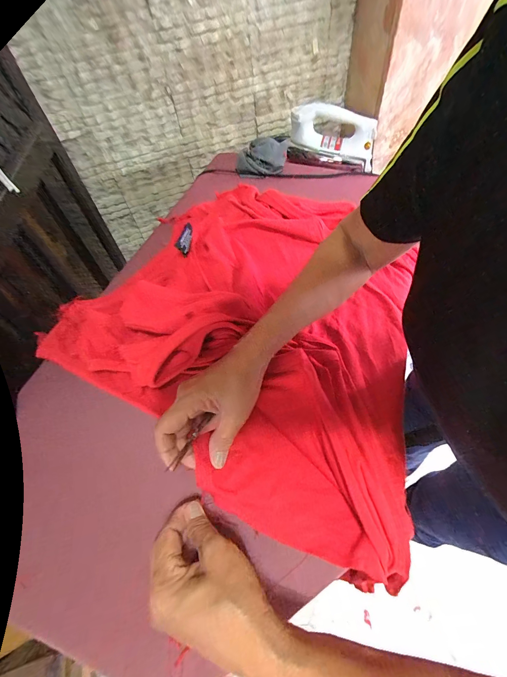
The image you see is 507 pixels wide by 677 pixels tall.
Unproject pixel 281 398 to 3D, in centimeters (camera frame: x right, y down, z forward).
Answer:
(3.4, 7.1, 34.0)

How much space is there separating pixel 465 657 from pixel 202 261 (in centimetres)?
134.5

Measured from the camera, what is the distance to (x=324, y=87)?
0.772 metres

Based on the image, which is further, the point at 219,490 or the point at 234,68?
the point at 234,68

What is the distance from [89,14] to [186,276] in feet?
1.774

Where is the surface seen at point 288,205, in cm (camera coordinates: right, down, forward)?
(5.5, -21.2, 45.3)

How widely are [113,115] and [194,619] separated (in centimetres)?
86.8

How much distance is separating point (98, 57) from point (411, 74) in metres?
0.688

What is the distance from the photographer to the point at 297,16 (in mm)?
649

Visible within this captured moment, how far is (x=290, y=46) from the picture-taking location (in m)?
0.680

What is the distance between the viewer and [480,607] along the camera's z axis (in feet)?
2.995

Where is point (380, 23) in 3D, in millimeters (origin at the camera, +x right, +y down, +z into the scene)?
(288, -714, 647)

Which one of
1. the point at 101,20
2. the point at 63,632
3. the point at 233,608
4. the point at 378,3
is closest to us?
the point at 233,608

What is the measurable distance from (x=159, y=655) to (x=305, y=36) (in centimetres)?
110.6

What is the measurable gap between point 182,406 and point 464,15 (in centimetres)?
98.9

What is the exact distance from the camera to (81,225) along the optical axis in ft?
2.516

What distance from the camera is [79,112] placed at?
24.29 inches

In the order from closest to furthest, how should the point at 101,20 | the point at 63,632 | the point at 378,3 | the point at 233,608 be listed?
the point at 233,608
the point at 63,632
the point at 101,20
the point at 378,3

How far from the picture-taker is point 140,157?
722 mm

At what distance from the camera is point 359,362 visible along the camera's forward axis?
36.9 centimetres

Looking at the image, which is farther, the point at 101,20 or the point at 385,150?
the point at 385,150

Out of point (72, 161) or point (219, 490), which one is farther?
point (72, 161)

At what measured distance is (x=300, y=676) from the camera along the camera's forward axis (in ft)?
0.569
